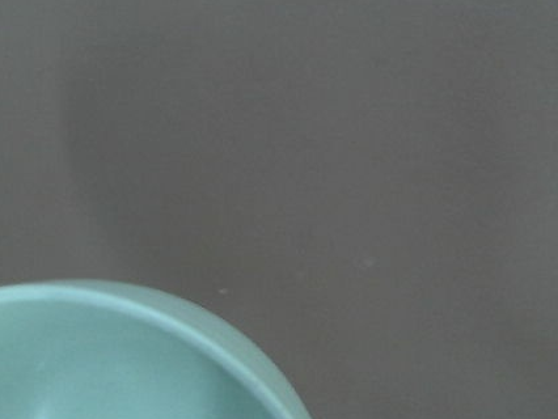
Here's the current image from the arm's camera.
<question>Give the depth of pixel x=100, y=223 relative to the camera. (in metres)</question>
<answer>0.335 metres.</answer>
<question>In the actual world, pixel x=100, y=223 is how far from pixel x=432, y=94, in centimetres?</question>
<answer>18.8 centimetres.</answer>
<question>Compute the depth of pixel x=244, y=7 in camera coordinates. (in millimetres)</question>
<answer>298 millimetres.</answer>
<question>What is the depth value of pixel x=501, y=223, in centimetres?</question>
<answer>27.8 centimetres.</answer>
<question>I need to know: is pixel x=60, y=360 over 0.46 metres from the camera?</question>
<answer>Nope.</answer>
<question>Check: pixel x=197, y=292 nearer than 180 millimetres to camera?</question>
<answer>Nope.</answer>
